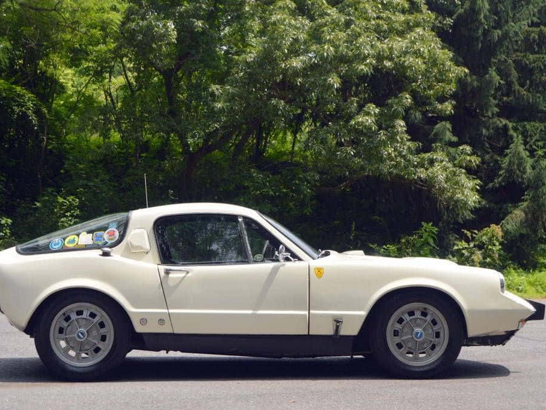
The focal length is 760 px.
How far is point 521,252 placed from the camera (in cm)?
1900

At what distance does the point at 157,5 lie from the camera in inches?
689

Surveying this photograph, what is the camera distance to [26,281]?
650 centimetres

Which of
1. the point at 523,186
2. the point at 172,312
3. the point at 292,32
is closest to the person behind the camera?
the point at 172,312

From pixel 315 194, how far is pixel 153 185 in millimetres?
4199

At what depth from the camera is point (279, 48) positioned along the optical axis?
1614 centimetres

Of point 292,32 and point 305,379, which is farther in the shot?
point 292,32

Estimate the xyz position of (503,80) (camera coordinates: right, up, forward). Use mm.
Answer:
(6013, 3246, 19876)

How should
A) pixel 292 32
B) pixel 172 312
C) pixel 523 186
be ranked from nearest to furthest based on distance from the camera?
pixel 172 312, pixel 292 32, pixel 523 186

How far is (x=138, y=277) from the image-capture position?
21.4 ft

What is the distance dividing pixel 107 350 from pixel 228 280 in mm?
1182

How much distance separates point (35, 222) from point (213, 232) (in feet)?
43.7

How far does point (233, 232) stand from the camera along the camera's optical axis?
22.1ft

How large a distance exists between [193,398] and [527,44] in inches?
666

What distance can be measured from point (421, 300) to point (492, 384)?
3.03 feet

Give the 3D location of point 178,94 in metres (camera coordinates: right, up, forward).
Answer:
(-2.34, 2.74, 18.78)

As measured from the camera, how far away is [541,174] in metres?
18.5

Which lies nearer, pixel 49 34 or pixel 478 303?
pixel 478 303

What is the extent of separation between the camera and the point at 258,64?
16529mm

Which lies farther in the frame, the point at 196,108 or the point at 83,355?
the point at 196,108

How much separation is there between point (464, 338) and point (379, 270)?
0.97 metres

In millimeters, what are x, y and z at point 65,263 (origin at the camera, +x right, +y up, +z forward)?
(-1788, -503, 6549)

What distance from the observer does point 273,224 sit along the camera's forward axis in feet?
22.8
